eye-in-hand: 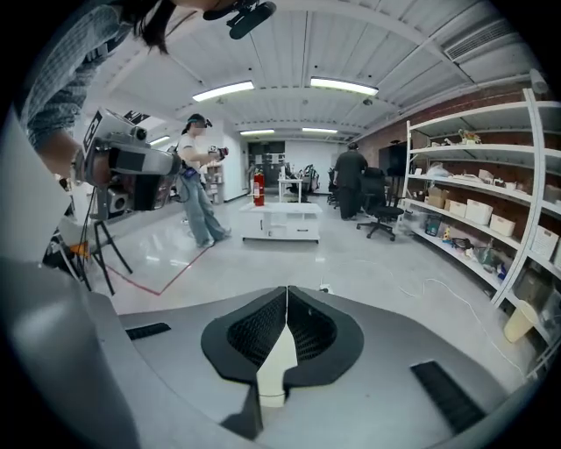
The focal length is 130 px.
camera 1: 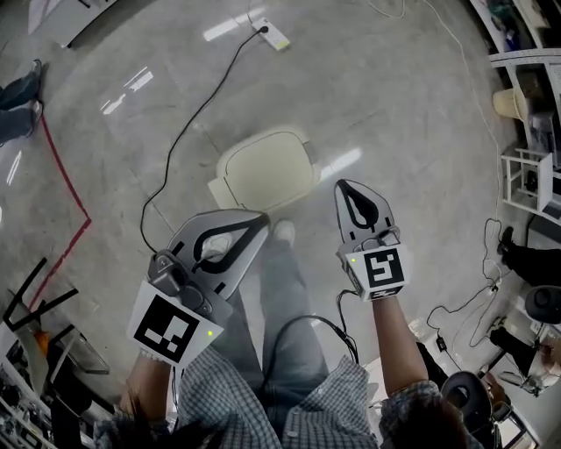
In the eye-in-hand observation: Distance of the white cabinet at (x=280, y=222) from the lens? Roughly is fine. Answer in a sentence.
Its depth is about 1.9 meters.

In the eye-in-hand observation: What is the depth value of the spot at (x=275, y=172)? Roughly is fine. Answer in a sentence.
The spot at (x=275, y=172) sits about 5.4 meters away.

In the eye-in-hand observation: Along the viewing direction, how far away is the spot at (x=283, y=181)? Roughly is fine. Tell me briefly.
Estimated at 3.0 meters.

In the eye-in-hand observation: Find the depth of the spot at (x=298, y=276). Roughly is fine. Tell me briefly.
Depth: 1.1 meters.

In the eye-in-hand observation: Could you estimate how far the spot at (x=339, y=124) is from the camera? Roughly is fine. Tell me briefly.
3.9 meters or so.

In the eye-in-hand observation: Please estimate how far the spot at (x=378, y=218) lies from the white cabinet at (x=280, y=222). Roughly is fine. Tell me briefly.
Approximately 1.5 meters.

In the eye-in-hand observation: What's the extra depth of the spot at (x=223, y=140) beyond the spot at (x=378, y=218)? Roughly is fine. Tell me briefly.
1.8 meters.

